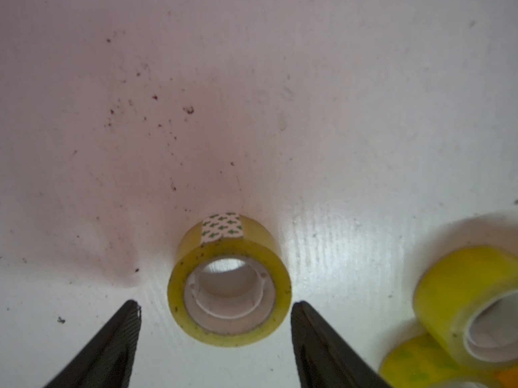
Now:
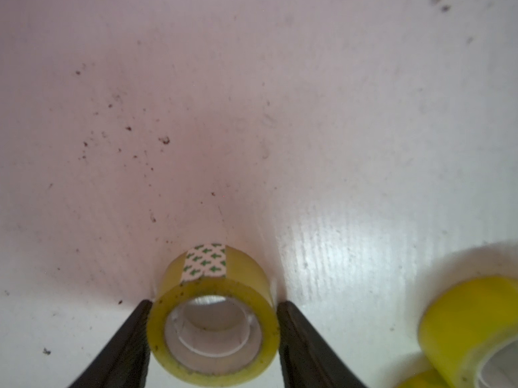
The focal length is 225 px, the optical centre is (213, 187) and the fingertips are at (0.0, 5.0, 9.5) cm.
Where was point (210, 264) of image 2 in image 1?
[227, 228]
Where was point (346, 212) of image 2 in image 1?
[354, 183]
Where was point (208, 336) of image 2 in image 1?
[222, 302]
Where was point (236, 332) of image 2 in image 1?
[249, 296]
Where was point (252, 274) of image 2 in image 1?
[268, 239]
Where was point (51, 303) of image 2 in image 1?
[68, 271]
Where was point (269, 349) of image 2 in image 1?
[282, 307]
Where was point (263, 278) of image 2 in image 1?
[276, 245]
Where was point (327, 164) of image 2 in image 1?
[339, 137]
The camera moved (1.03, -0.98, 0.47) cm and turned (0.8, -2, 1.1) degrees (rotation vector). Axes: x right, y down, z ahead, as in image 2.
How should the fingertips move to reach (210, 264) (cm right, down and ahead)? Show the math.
In image 1: (227, 228)
Lens distortion: small
With the camera's turn undone = (227, 228) rotated by (-0.8, 2, -1.1) degrees = (236, 231)
Parallax in y = 231 - 264 = -33 px
Pixels from centre = 231 - 187 = 44 px
Depth = (focal length × move down - pixels from centre × move ahead) / parallax = (225 × (-0.98) - 44 × 0.47) / (-33) = (-220.5 - 20.68) / (-33) = -241.18 / (-33) = 7.3 cm
Right of the camera ≈ -0.1 cm
Down from the camera ≈ 2.3 cm
Offset = (right, down, depth) - fingertips = (-0.1, 2.3, 7.3) - (0.0, 5.0, 9.5) = (-0.1, -2.7, -2.2) cm
If I closed now, would that point be between the fingertips? no
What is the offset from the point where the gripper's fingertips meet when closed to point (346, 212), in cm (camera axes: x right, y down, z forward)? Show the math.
In image 1: (354, 183)
Lens distortion: small, but non-square pixels can throw off triangulation
Depth by eye ≈ 8.2 cm
Right of the camera = (x - centre x) × depth / focal length = (346 - 213) × 8.2 / 225 = 4.8 cm
Down from the camera = (y - centre y) × depth / focal length = (212 - 187) × 8.2 / 225 = 0.9 cm
Offset = (right, down, depth) - fingertips = (4.8, 0.9, 8.2) - (0.0, 5.0, 9.5) = (4.8, -4.1, -1.3) cm
If I closed now, would that point be between the fingertips? no
